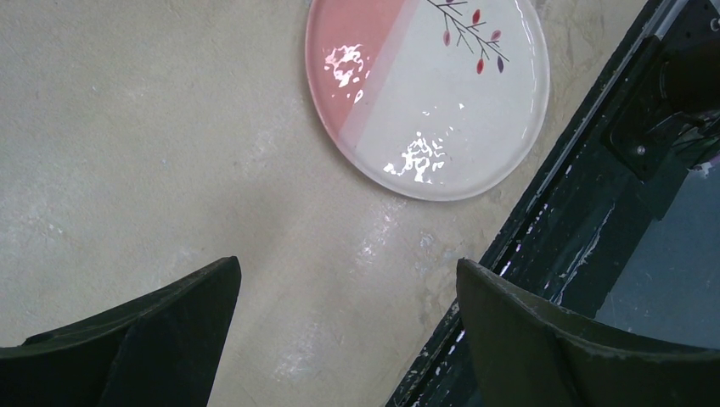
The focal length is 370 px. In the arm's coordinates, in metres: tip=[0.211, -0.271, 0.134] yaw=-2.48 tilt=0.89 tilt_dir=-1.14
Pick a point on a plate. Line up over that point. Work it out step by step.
Plate: pixel (428, 68)
Where the gripper would land: (305, 240)
Offset right in the image ≈ 0.094 m
Offset up in the image ≈ 0.137 m
Image right, in the arm's axes = (cos(yaw), sin(yaw)) = (cos(-2.48), sin(-2.48)) = (-0.789, -0.614)
Image up, in the arm's axes = (-sin(yaw), cos(yaw)) = (0.614, -0.789)
Move = offset right × image right + offset up × image up = 0.094 × (-0.789, -0.614) + 0.137 × (0.614, -0.789) = (0.010, -0.166) m
New position = tip + move = (0.211, -0.271) + (0.010, -0.166) = (0.221, -0.437) m
Distance to move = √(0.010² + (-0.166)²) = 0.166 m
Lined up before the move (within 0.02 m)? 0.166 ≥ 0.02, so no
